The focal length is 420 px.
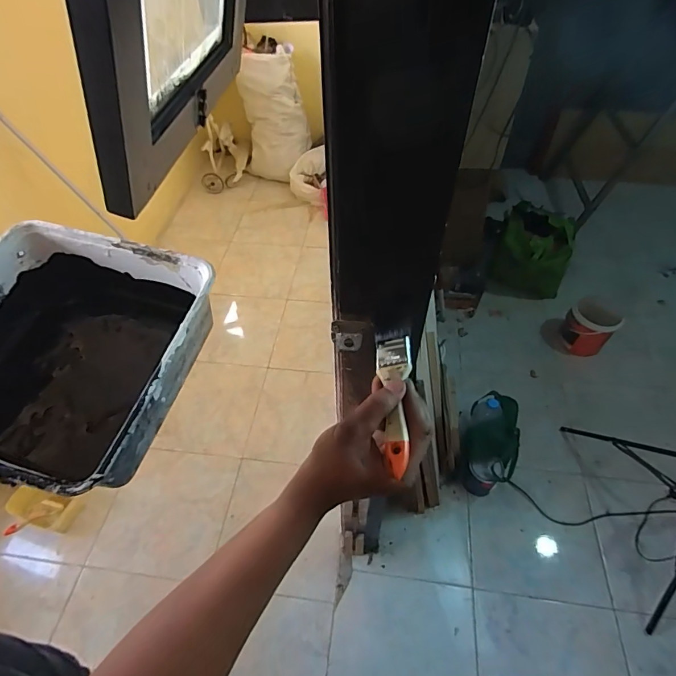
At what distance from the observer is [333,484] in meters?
0.37

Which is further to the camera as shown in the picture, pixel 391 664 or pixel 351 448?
pixel 391 664

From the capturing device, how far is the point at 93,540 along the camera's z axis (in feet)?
4.34

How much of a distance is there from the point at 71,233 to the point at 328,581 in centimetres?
120.3

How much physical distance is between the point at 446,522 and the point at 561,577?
0.35 m

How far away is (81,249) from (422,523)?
1.28m

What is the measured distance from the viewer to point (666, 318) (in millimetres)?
1789

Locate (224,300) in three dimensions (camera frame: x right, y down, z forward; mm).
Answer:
(-528, -176, 1931)

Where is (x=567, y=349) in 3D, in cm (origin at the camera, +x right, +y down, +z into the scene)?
(95.3, 4.6, 172.7)

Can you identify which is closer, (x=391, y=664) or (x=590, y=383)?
(x=391, y=664)

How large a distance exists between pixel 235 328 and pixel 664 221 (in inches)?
85.99

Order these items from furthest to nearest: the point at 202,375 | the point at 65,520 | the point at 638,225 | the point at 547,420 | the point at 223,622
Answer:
the point at 638,225 → the point at 202,375 → the point at 547,420 → the point at 65,520 → the point at 223,622

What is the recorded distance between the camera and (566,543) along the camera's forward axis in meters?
1.29

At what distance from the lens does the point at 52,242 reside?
0.38 metres

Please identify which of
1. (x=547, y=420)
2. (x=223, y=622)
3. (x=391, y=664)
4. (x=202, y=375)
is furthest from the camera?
(x=202, y=375)

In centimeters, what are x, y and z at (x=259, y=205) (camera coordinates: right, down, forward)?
(-44.7, -75.0, 235.5)

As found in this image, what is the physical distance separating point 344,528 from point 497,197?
206.5cm

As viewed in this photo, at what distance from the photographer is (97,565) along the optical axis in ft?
4.22

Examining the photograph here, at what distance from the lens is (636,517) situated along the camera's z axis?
4.361 feet

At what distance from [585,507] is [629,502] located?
14.8 cm

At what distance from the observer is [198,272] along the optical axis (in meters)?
0.36

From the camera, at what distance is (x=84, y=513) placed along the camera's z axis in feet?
4.41

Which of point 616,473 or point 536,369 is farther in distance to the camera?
point 536,369
